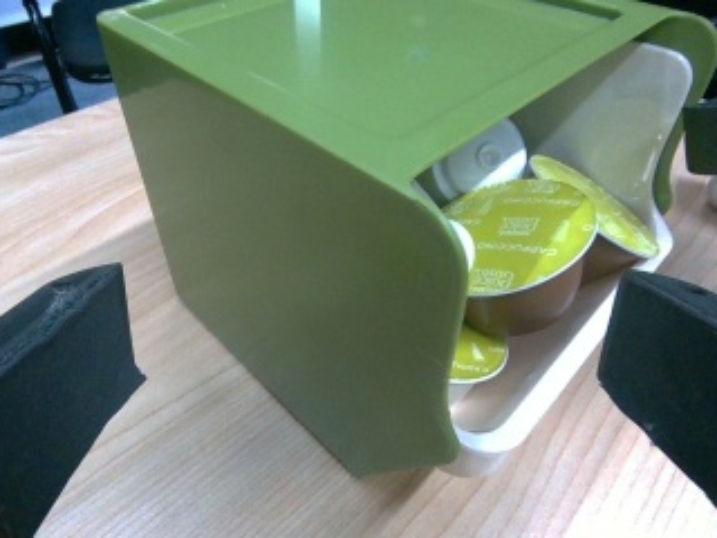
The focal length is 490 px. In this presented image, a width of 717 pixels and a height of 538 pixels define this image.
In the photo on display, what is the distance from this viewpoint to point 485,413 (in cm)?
14.1

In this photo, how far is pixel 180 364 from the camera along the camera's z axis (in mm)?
206

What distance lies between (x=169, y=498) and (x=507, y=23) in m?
0.196

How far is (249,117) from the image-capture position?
0.357 ft

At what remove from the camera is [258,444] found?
18.4 cm

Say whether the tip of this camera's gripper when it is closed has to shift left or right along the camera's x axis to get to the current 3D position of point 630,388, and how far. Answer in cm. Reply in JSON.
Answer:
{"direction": "right", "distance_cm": 4.2}

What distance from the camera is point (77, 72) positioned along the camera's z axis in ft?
2.707

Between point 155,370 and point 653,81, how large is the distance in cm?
21.7

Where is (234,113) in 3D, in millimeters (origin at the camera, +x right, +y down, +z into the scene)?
(-29, -37, 113)

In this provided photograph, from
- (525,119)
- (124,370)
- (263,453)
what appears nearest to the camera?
(124,370)

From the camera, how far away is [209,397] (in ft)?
0.642

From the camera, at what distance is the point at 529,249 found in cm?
13.8

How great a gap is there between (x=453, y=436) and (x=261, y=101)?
0.089m

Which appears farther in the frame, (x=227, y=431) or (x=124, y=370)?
(x=227, y=431)

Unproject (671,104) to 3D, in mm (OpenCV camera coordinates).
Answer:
(105, -56, 172)

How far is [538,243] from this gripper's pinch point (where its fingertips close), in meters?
0.057

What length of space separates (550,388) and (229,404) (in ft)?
0.398

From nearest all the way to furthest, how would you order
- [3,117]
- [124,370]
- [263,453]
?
[124,370]
[263,453]
[3,117]

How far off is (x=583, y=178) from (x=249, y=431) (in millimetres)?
166

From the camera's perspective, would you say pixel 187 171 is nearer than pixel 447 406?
No

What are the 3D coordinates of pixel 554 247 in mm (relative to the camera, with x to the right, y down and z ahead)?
(53, -6, 136)

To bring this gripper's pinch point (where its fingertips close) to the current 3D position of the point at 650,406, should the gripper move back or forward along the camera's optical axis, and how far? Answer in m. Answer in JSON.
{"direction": "back", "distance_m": 0.037}

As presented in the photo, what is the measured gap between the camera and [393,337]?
111 mm

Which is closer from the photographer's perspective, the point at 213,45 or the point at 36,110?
the point at 213,45

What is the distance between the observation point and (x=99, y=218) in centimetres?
26.8

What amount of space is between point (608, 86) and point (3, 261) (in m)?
0.289

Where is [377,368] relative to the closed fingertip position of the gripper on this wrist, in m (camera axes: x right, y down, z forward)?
(0.004, 0.018, 0.010)
